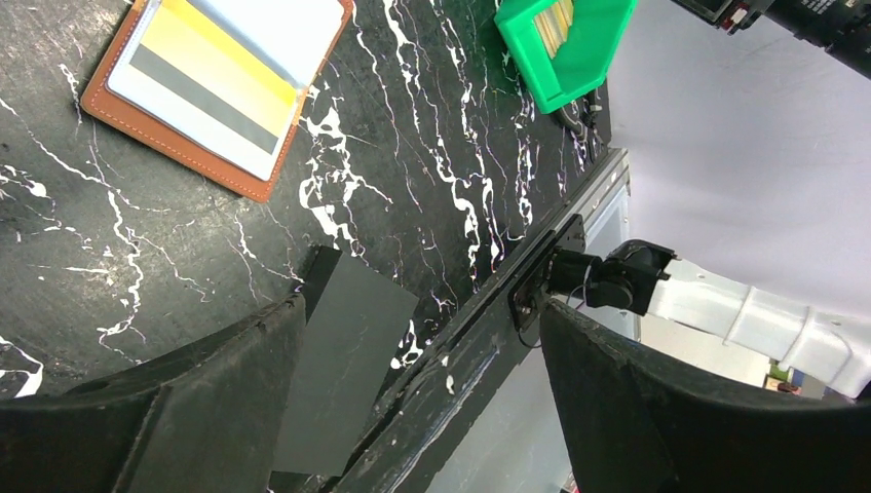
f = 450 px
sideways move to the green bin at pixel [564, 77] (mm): right by 153
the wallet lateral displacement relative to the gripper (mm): left by 117
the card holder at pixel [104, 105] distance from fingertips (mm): 185
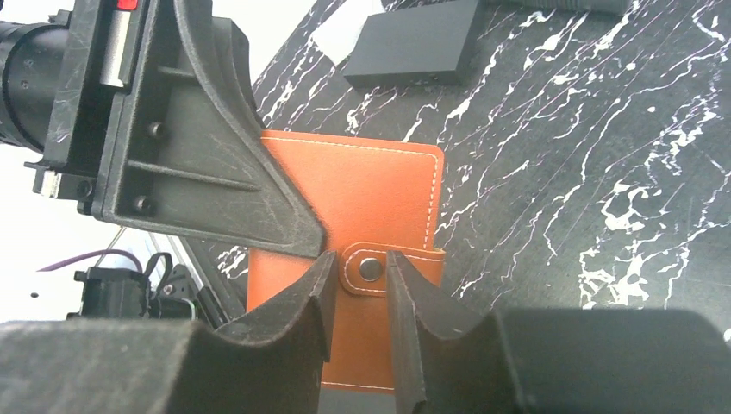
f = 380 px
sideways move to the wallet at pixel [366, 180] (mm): right by 8
